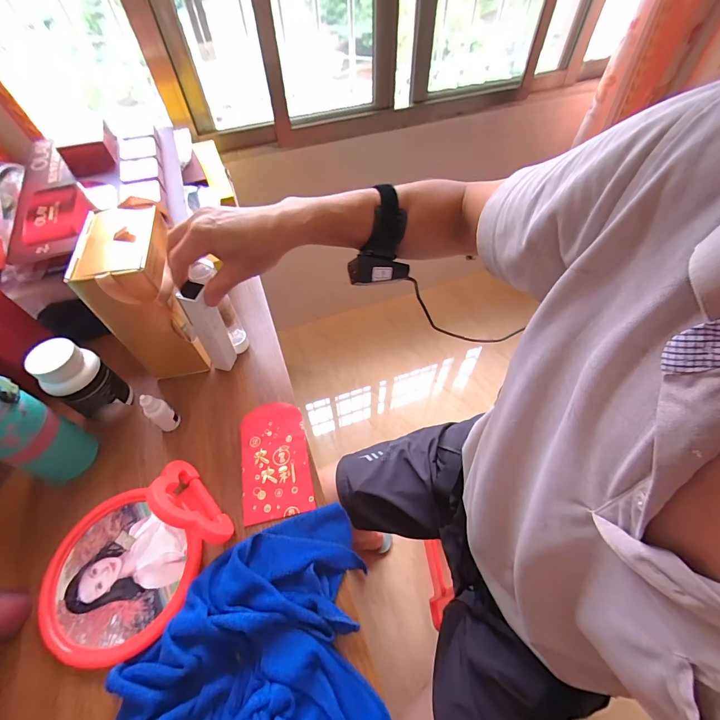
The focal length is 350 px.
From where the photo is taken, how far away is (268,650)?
1.040ft

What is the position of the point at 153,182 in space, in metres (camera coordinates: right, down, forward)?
(-0.284, -0.244, 0.481)

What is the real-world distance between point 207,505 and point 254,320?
28.3cm

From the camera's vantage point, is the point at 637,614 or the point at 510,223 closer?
the point at 637,614

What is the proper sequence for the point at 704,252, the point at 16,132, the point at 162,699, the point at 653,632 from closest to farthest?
the point at 704,252 → the point at 653,632 → the point at 162,699 → the point at 16,132

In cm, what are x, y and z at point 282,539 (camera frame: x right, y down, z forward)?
(-8.2, 19.0, 37.0)

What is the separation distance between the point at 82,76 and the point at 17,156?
672 millimetres

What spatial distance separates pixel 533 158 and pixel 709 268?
1.578 metres

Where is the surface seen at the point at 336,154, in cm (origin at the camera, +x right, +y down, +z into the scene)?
(-7.0, -62.6, 106.5)

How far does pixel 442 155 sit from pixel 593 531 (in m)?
1.359

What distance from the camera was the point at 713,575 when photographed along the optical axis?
18.2cm

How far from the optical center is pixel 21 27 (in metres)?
0.985

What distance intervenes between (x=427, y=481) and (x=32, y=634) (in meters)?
0.481

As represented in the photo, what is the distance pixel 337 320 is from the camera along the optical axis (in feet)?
4.673

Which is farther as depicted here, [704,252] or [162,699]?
[162,699]

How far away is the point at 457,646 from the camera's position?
49.5cm

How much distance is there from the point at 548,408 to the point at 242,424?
34.4 cm

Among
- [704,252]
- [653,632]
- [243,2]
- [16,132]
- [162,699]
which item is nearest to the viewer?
[704,252]

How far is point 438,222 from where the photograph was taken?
1.272 feet

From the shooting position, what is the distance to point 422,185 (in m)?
0.388

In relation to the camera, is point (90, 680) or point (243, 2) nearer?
point (90, 680)

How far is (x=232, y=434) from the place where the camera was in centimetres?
45.2

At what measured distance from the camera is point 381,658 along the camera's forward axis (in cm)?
85.3
